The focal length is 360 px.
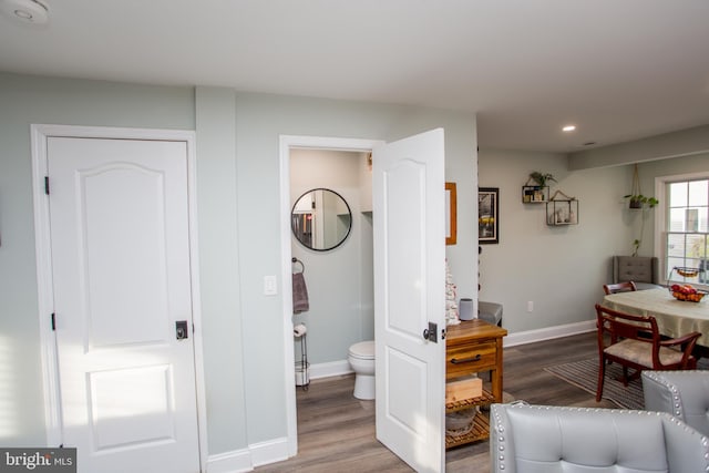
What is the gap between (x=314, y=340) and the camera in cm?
377

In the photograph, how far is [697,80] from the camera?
232cm

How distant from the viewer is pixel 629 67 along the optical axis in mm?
2082

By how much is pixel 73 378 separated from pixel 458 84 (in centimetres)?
295

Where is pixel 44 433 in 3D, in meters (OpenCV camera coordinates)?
(-1.79, 1.14, 2.10)

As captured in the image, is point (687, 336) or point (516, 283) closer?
point (687, 336)

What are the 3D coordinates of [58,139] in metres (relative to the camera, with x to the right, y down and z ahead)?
(-1.70, -0.56, 2.09)

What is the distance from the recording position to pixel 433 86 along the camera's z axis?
2.37 meters

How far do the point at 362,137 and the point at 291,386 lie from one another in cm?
183

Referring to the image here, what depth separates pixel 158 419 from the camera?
2291mm

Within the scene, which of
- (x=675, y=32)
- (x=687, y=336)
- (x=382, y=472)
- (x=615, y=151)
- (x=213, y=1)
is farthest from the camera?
(x=615, y=151)

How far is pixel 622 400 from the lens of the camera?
10.5 feet

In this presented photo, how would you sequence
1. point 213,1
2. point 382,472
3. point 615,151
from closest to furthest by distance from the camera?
1. point 213,1
2. point 382,472
3. point 615,151

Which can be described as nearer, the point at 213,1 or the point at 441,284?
the point at 213,1

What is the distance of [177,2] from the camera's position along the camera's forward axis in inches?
54.8

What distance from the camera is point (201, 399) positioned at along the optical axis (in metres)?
2.32

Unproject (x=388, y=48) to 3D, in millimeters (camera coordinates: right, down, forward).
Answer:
(167, -932, 1802)

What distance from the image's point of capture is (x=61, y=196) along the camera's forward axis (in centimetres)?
210

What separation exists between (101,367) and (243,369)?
822 millimetres

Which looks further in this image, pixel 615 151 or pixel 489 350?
pixel 615 151

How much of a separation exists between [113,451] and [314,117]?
8.10ft

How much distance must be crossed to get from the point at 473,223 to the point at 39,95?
9.81 ft

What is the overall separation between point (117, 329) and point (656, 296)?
15.3ft
